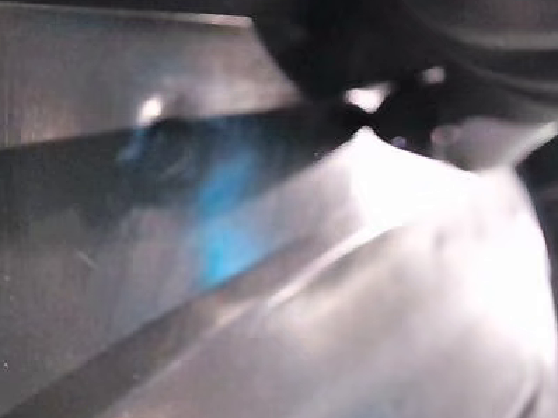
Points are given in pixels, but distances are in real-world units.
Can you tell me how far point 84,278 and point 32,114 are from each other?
3.2 cm

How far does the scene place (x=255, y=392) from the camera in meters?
0.102

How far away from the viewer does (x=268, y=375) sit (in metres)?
0.105

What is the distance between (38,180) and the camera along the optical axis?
0.240 ft

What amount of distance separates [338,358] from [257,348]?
0.101 ft

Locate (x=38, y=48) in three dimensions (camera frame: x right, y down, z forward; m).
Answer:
(-0.044, -0.029, 0.072)

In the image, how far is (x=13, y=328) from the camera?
7.0 centimetres

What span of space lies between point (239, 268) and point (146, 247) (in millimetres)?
26

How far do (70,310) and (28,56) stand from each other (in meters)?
0.047

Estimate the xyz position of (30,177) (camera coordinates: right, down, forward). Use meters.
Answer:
(-0.045, -0.006, 0.072)

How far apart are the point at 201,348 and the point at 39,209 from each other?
44mm

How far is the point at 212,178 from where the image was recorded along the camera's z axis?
0.103 metres

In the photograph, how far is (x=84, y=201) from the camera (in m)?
0.079

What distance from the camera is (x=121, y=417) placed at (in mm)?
81

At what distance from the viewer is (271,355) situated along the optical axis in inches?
4.17

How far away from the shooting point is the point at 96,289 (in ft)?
0.263

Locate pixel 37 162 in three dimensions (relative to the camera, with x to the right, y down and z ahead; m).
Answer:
(-0.044, -0.008, 0.073)
